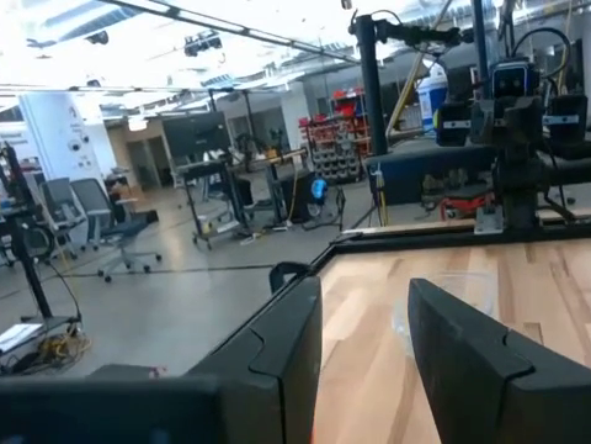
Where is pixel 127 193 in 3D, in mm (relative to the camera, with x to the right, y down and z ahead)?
(-1745, -302, 4325)

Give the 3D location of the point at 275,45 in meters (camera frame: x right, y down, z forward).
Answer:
(-0.205, -1.846, 4.203)

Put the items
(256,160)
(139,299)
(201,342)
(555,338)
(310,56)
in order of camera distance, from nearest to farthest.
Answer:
1. (555,338)
2. (201,342)
3. (139,299)
4. (256,160)
5. (310,56)

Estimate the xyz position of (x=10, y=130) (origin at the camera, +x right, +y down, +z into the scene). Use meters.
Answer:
(-2.649, -0.856, 3.939)

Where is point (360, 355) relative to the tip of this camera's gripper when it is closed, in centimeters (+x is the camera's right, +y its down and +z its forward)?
(4.2, 10.7, 26.6)

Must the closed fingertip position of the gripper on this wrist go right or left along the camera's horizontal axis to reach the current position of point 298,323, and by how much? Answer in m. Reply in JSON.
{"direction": "left", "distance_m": 0.019}

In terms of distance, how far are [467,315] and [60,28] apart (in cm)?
486.2

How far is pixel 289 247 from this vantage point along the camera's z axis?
302.5cm

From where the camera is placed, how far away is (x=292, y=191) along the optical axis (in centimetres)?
354.0

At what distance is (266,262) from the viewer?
9.363ft

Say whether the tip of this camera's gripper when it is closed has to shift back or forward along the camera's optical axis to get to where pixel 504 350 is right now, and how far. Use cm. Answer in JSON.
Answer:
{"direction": "back", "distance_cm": 4.5}

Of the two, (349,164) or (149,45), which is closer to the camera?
(349,164)

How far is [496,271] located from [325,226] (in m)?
2.825

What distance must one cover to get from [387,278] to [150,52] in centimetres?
450.9

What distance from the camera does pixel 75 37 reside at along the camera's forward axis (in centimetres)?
404.2

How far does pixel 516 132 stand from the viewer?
0.462 meters

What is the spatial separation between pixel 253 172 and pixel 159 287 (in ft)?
4.462

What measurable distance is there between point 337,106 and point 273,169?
821 mm

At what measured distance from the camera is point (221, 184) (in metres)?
3.822

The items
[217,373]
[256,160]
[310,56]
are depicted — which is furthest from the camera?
[310,56]

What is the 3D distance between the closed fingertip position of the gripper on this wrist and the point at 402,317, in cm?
32.7

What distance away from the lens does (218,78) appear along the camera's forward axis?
14.397 ft

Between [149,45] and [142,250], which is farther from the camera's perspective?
[149,45]

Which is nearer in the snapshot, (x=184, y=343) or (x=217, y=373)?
(x=217, y=373)

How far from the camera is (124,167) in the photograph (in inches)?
177.11

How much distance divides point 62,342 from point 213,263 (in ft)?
3.543

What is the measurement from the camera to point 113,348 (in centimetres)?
225.9
